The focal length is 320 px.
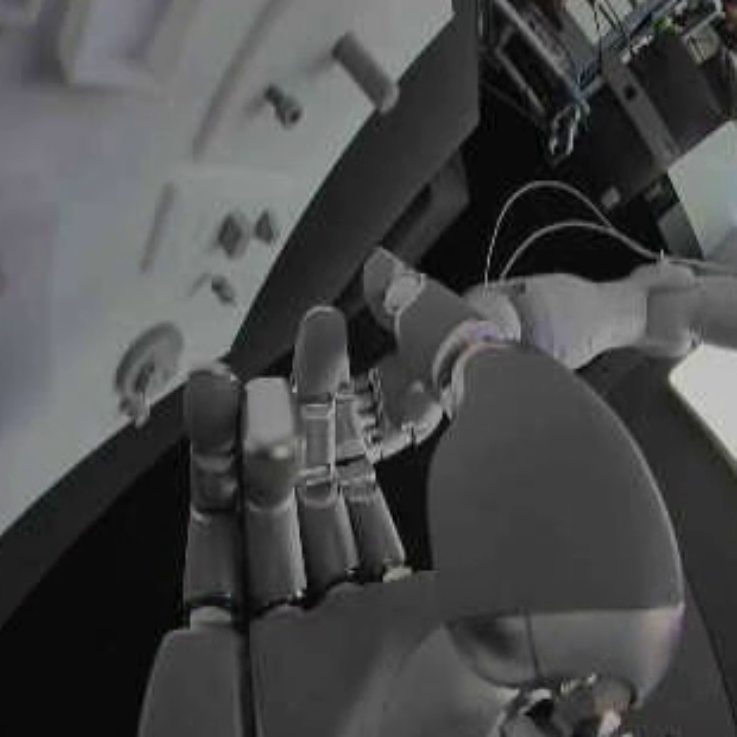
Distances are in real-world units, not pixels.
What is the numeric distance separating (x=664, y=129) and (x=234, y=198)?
1179mm

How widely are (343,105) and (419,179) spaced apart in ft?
1.315

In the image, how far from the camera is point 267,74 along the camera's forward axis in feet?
0.431

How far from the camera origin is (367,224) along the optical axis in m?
0.527

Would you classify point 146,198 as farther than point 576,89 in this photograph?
No

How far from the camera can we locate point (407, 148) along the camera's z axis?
0.395 m

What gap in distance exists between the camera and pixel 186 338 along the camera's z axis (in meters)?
0.271

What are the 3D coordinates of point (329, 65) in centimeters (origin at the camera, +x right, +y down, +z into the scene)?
(-2.7, -14.4, 15.9)

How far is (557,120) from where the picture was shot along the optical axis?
3.050ft

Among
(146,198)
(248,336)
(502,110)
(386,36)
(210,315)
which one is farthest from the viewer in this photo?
(502,110)

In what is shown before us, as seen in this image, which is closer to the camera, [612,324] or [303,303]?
[612,324]

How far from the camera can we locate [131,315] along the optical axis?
0.589 ft

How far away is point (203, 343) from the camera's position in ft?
1.015

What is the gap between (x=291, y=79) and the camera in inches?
5.75

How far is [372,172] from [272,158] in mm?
204

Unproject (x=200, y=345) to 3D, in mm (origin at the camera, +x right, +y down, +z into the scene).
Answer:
(-174, -20, 308)

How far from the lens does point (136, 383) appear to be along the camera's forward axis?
0.214 metres

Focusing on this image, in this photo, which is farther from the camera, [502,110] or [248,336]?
[502,110]

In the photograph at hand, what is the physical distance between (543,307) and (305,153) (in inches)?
10.81

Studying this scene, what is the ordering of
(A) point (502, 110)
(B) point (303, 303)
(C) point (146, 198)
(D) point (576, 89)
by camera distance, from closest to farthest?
(C) point (146, 198) → (B) point (303, 303) → (D) point (576, 89) → (A) point (502, 110)

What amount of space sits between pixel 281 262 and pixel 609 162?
1143mm

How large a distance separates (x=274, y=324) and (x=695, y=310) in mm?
647

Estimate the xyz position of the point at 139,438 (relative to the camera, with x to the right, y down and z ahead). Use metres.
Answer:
(-0.264, 0.059, 0.312)
